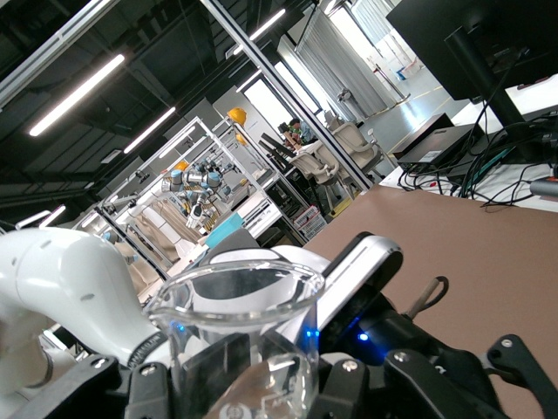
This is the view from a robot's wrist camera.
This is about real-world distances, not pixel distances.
<question>Determine the distance from pixel (343, 334) to pixel (147, 367).</question>
<answer>Somewhere around 129 mm.</answer>
<question>Give me the range from the camera to pixel (270, 388).</question>
<answer>102 mm.</answer>
<question>What distance is pixel (284, 364) from the camera at?</question>
<answer>Depth: 106 mm.</answer>
<question>camera to pixel (329, 239) distance pls</question>
<answer>Estimated at 1225 mm.</answer>
